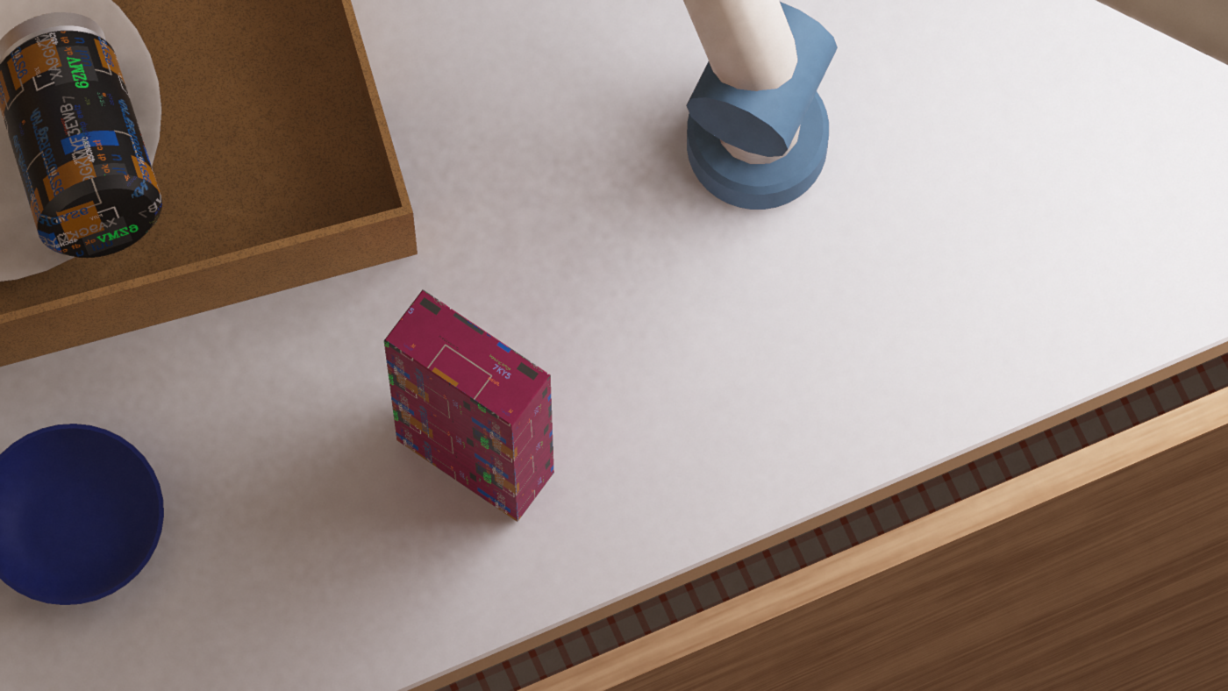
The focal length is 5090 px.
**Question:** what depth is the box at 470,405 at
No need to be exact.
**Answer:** 3.0 m

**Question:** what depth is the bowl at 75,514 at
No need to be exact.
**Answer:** 3.1 m

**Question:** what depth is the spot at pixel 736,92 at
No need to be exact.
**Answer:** 3.0 m

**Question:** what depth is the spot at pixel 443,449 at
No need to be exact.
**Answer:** 3.1 m

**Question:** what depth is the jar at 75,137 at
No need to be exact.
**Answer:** 3.1 m

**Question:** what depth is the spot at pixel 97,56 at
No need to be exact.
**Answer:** 3.1 m

